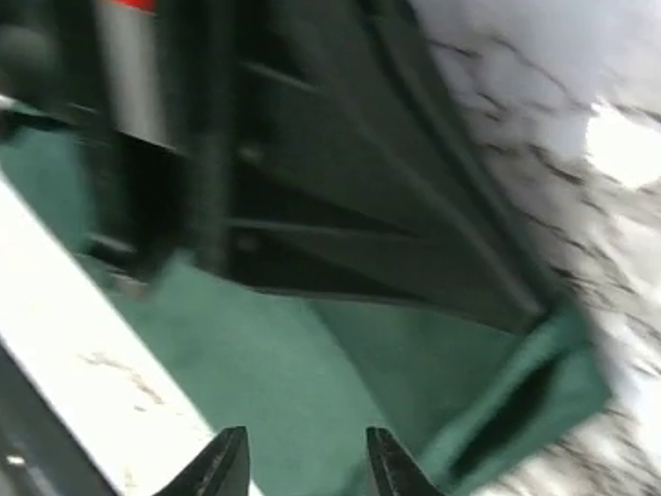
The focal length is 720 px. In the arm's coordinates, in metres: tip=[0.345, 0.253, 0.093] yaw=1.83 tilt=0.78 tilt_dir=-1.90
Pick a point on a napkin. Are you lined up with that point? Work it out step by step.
Napkin: pixel (294, 394)
Going straight down, the gripper lands at: (493, 318)
Error right in the image ≈ -0.077 m
Error up in the image ≈ -0.052 m
Image right, in the arm's axes = (cos(yaw), sin(yaw)) = (cos(1.83), sin(1.83)) = (-0.256, 0.967)
Image up, in the arm's axes = (-sin(yaw), cos(yaw)) = (-0.967, -0.256)
Move = error right · image right + error up · image up = -0.077 · (-0.256, 0.967) + (-0.052) · (-0.967, -0.256) = (0.070, -0.061) m
New position = tip + move = (0.345, 0.253) + (0.070, -0.061) = (0.415, 0.192) m
Length of the move = √(0.070² + (-0.061)²) = 0.093 m
Lined up (within 0.02 m)? 0.093 ≥ 0.02, so no
